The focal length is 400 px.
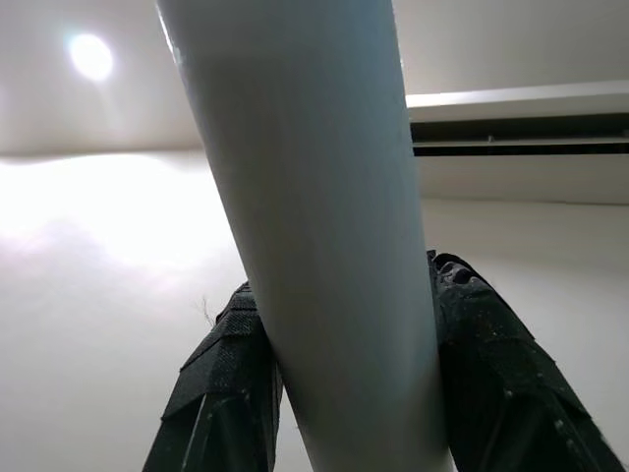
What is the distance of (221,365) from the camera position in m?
0.061

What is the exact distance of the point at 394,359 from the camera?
64mm

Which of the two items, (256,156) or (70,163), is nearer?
(256,156)

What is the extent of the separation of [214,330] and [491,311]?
0.048 m

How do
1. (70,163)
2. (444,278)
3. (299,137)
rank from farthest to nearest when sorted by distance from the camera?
(70,163) > (444,278) > (299,137)

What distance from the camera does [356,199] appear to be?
0.056 metres

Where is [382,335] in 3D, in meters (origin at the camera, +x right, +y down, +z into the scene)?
(0.011, 0.016, 0.062)

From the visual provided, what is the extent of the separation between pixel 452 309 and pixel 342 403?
0.082 ft

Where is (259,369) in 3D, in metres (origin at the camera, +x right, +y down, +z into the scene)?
(-0.009, 0.022, 0.064)

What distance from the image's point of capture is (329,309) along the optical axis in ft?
0.198

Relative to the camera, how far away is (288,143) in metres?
0.055

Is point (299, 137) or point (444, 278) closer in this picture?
point (299, 137)

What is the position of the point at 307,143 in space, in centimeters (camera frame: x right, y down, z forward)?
(-0.1, -1.2, 5.4)

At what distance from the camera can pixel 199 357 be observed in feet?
0.216

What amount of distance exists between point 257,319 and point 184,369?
15 millimetres

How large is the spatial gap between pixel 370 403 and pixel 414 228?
3.0 cm

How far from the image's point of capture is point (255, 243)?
2.42 inches

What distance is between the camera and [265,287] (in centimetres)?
6.4

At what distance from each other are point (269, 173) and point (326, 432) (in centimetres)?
4.7

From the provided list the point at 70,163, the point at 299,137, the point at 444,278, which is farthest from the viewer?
the point at 70,163

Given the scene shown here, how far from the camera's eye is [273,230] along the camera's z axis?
59mm

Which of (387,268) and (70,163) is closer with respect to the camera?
(387,268)
